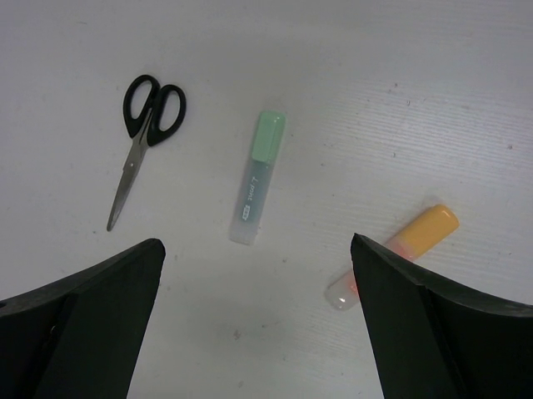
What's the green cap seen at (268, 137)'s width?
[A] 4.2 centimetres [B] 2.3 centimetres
B
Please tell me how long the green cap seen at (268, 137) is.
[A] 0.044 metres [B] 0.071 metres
A
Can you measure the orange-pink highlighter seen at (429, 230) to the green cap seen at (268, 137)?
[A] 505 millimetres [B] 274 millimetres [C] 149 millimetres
C
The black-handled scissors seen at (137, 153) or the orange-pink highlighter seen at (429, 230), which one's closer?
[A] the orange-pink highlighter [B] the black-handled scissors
A
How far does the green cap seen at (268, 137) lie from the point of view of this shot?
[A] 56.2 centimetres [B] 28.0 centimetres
B
